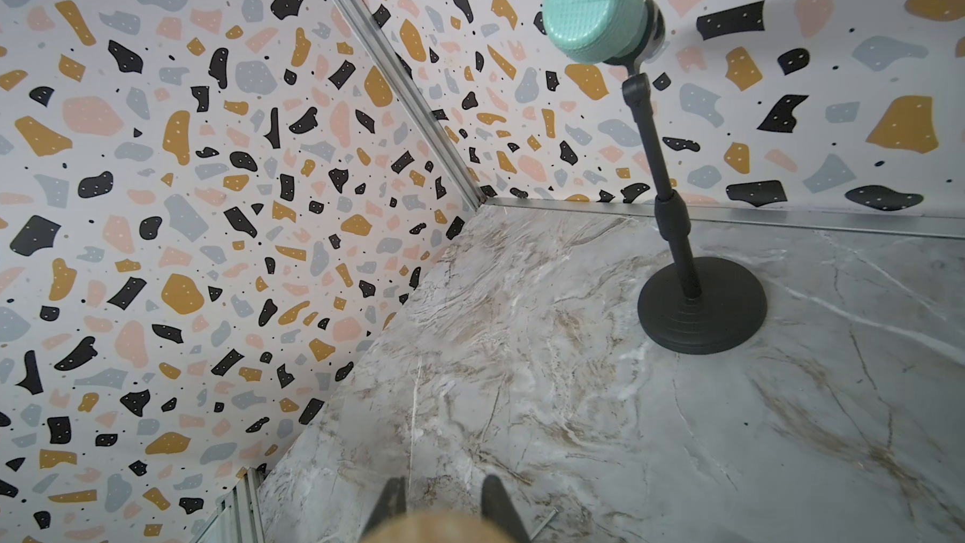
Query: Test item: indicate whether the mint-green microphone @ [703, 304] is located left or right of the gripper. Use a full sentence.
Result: With respect to the fingers, the mint-green microphone @ [703, 304] is located on the right.
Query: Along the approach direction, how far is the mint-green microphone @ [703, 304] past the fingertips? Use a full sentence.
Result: Moving straight along its axis, the tool tip reaches the level of the mint-green microphone @ [703, 304] after 0.273 meters.
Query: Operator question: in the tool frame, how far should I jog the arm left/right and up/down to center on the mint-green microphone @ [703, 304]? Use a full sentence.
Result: In the gripper's frame, pointing the fingers straight at the mint-green microphone @ [703, 304] calls for a shift of 0.270 meters to the right and 0.094 meters down.
